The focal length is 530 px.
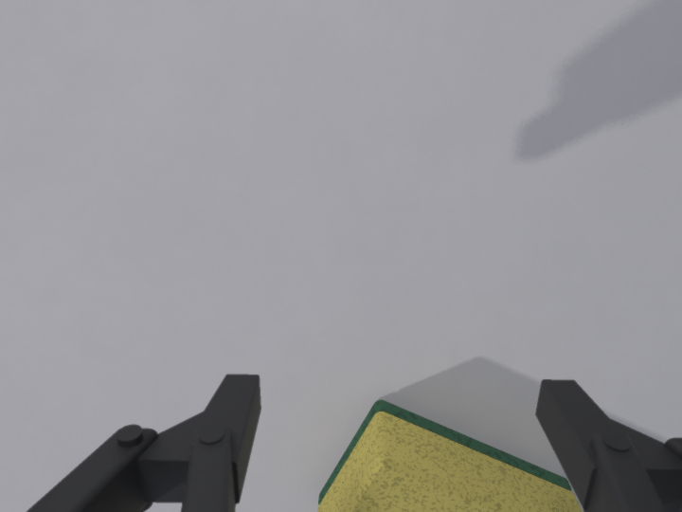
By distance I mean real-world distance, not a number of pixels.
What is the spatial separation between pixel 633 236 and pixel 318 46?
0.12 m

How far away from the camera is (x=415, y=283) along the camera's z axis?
0.19 metres

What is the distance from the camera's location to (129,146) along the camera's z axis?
0.567 ft

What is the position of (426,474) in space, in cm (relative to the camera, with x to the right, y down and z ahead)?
(2.8, 7.2, 17.6)

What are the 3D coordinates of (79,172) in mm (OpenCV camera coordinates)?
(-87, -28, 177)

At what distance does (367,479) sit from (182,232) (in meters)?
0.10

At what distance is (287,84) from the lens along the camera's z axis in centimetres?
16.4

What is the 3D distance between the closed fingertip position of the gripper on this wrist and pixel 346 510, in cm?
8.2

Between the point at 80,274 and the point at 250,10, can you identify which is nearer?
the point at 250,10

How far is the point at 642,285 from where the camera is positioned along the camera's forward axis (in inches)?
7.18

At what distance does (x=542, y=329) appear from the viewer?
0.624 feet

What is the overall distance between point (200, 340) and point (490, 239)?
11.1 centimetres

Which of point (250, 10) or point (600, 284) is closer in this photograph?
point (250, 10)

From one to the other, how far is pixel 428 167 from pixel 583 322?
7.9cm

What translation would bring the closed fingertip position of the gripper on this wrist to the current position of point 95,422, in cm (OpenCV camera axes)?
(-11.2, 3.5, 9.2)

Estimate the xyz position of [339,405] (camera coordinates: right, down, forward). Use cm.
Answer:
(-0.1, 5.8, 20.6)

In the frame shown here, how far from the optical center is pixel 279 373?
0.20 metres

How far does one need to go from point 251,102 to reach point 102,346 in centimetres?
10.8

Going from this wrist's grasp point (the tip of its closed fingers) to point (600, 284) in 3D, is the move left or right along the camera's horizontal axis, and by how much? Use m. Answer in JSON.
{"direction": "right", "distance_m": 0.076}

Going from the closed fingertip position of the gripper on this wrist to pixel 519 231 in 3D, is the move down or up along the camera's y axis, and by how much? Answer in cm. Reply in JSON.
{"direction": "up", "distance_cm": 4.0}

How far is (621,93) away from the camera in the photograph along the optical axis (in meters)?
0.16

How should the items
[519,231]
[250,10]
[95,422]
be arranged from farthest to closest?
[95,422], [519,231], [250,10]

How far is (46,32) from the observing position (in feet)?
0.53

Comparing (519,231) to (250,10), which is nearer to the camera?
(250,10)

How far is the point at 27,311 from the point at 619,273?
0.694ft

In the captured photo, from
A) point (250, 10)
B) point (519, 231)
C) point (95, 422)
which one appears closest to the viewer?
point (250, 10)

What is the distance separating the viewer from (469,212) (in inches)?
6.92
